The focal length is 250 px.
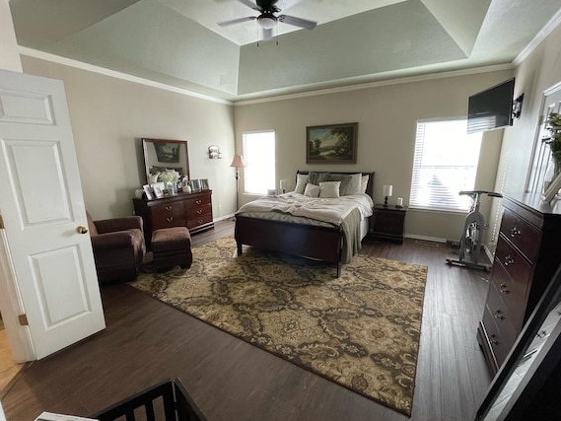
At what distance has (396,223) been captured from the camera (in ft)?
15.0

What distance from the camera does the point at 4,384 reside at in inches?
69.6

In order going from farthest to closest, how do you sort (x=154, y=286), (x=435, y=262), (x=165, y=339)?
(x=435, y=262), (x=154, y=286), (x=165, y=339)

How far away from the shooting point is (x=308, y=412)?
158cm

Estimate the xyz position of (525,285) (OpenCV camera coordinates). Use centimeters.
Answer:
(143, 44, 146)

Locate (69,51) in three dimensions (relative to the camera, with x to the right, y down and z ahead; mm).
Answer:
(-2778, -2087, 3203)

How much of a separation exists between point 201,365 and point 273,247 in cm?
202

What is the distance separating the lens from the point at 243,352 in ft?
6.80

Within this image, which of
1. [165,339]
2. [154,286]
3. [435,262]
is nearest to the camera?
[165,339]

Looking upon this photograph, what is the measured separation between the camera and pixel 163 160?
185 inches

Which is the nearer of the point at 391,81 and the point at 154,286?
the point at 154,286

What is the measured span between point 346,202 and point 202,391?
3.17 meters

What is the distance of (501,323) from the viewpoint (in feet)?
5.78

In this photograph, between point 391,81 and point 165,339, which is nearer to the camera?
point 165,339

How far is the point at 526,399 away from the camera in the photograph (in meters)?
0.81

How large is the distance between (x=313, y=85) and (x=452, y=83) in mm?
2373

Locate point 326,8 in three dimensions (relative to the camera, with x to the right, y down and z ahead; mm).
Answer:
(587, -2576, 3155)

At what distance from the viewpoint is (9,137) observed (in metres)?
1.73

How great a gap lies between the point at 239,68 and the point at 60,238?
417 centimetres

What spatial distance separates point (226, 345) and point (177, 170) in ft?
12.5

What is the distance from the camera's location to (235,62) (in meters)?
4.56

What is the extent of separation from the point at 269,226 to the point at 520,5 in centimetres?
345
